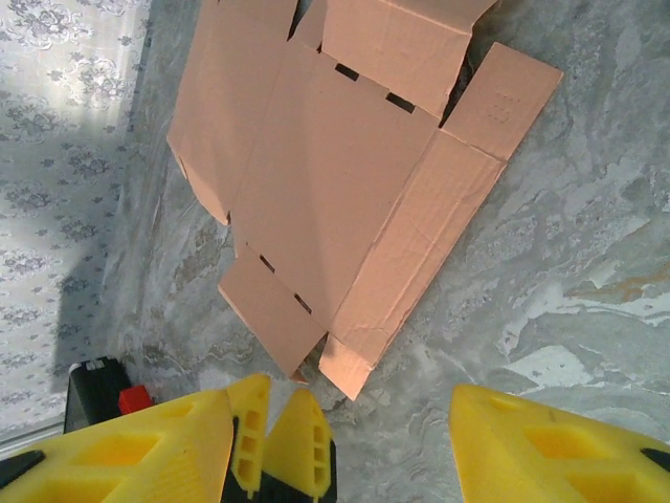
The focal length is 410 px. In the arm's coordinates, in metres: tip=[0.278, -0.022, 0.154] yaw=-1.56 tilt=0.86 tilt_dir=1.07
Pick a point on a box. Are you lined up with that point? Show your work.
Box: at (310, 136)
Where the gripper would land, going straight down: (551, 311)
Gap right in the picture: about -0.140 m
Gap up in the picture: about 0.101 m
Picture right, in the arm's axes = (cos(yaw), sin(yaw)) = (cos(-1.56), sin(-1.56)) = (0.011, -1.000)
Picture up, in the arm's axes = (-sin(yaw), cos(yaw)) = (1.000, 0.011)
Move = gap right * picture right + gap up * picture up = -0.140 * (0.011, -1.000) + 0.101 * (1.000, 0.011) = (0.099, 0.141) m
Goal = tip + move = (0.278, -0.022) + (0.099, 0.141) = (0.377, 0.119) m
Distance to move = sqrt(0.099^2 + 0.141^2) = 0.172 m
Lined up (within 0.02 m)? 0.172 >= 0.02, so no
